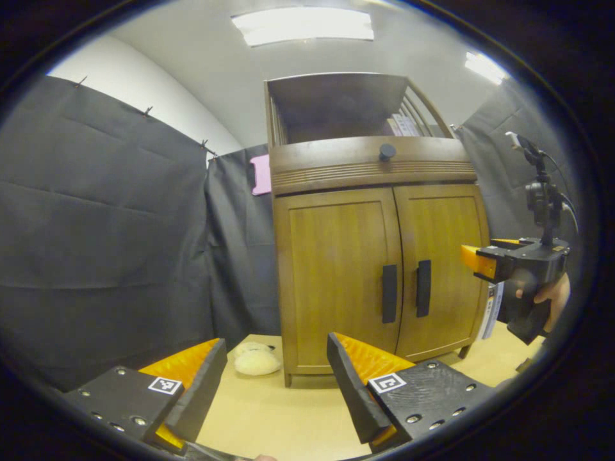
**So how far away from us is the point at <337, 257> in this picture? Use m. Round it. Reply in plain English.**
The range from the camera to the point at <337, 257> is 0.41 meters.

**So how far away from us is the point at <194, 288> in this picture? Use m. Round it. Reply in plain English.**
The range from the camera to the point at <194, 288> is 0.96 meters.

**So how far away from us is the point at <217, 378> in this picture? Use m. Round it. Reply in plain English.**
The range from the camera to the point at <217, 378> is 0.10 meters.

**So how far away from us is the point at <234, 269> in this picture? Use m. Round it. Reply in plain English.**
The range from the camera to the point at <234, 269> is 1.12 meters.

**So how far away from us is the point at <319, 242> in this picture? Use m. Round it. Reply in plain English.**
The range from the camera to the point at <319, 242> is 0.42 meters.

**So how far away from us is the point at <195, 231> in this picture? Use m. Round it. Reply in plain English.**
The range from the camera to the point at <195, 231> is 1.11 meters.

